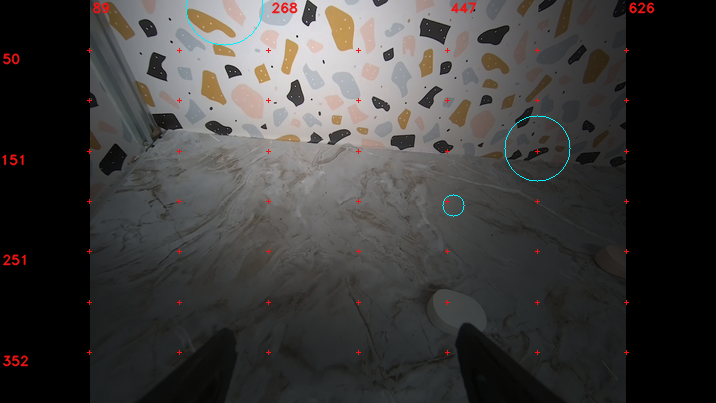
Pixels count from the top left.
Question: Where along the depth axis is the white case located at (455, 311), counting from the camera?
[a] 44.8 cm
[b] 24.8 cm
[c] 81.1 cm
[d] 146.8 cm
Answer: b

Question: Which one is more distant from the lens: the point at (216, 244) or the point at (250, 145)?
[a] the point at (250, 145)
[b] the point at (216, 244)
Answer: a

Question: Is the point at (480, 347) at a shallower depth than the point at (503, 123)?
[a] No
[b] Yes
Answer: b

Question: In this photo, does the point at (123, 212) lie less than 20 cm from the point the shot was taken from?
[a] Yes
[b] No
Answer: b

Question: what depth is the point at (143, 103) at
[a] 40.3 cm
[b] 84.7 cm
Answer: a

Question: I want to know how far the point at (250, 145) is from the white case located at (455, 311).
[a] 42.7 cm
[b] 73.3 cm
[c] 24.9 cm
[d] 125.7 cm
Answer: a

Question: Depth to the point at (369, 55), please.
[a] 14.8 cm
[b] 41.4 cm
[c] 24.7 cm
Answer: b

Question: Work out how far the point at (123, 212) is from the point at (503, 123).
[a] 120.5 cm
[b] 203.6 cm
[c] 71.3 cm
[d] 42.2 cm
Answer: c

